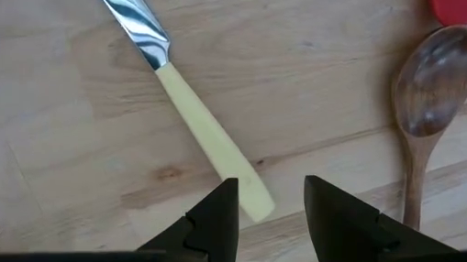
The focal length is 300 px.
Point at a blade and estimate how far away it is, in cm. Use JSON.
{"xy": [146, 43], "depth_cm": 15.0}
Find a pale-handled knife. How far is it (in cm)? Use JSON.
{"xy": [142, 23], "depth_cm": 14.7}
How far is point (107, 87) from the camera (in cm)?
15.5
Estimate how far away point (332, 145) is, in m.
0.20
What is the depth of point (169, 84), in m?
0.16
